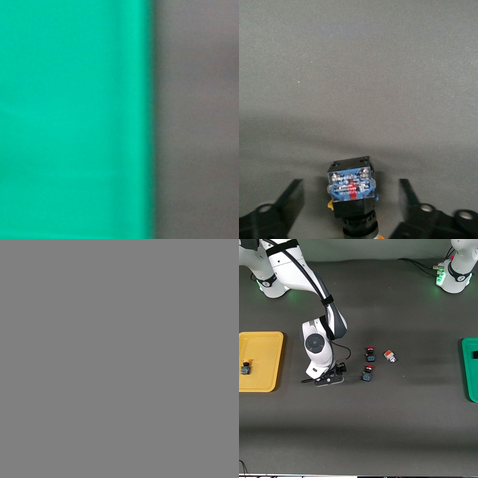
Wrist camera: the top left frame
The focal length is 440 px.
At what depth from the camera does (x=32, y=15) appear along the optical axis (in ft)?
1.320

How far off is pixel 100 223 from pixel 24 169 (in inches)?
3.70

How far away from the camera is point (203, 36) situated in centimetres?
38.0

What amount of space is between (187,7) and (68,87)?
0.129 meters

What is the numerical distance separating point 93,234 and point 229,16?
10.32 inches

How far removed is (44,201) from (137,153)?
128 mm

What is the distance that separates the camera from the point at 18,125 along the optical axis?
442mm

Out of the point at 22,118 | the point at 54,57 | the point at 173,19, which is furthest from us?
the point at 22,118

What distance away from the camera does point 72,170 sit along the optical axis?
0.449 metres

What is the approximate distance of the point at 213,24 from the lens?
37.4 cm

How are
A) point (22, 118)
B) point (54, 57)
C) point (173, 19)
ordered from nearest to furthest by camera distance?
point (173, 19) → point (54, 57) → point (22, 118)

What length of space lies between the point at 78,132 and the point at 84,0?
0.120 m

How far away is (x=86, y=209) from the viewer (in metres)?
0.463

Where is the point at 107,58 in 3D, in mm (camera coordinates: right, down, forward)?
(-9, -53, 402)

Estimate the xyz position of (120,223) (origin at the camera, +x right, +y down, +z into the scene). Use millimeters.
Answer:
(1, 109, 460)

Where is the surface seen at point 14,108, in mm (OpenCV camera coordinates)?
(-95, -9, 437)

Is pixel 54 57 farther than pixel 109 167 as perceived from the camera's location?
No

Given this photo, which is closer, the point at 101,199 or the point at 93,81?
the point at 93,81

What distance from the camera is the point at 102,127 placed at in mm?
426

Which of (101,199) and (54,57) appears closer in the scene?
(54,57)

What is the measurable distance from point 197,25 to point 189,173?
0.467 ft

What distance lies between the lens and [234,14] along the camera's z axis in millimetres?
368

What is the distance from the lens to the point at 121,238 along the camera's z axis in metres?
0.462
